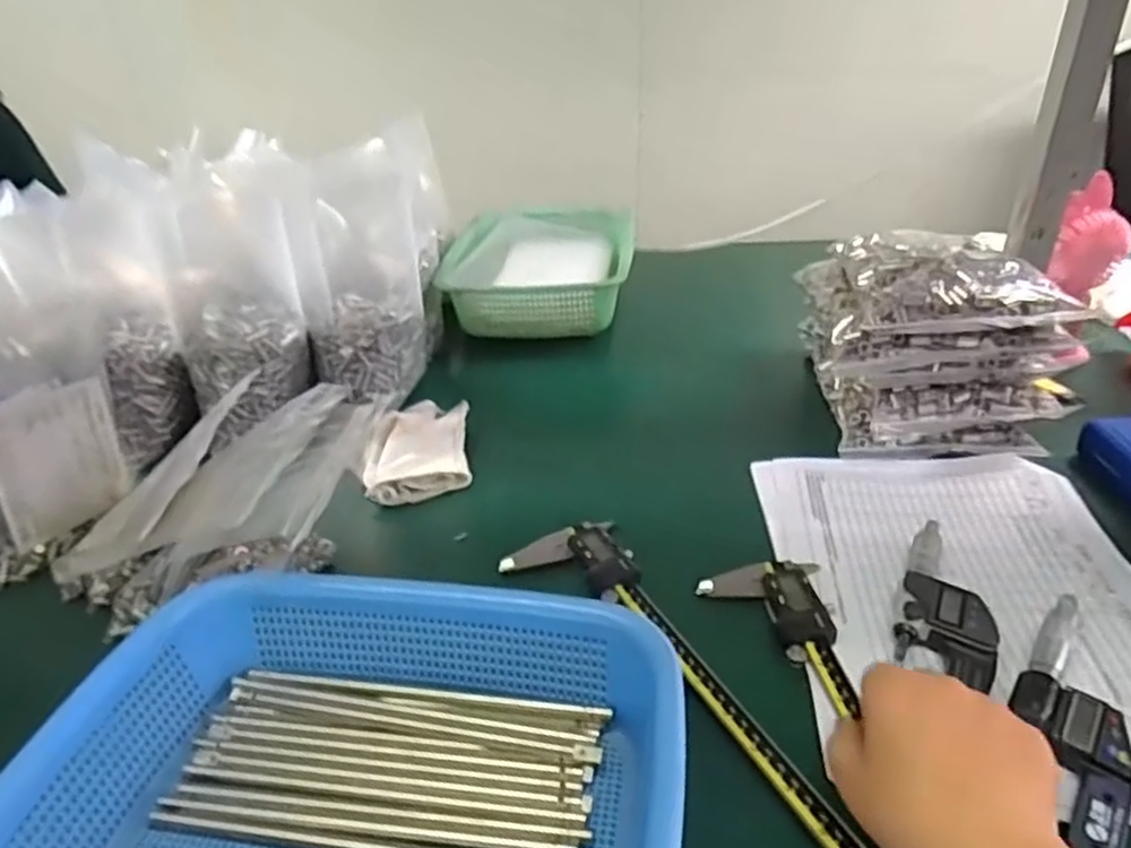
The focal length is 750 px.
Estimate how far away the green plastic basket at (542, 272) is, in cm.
93.1
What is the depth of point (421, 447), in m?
0.64
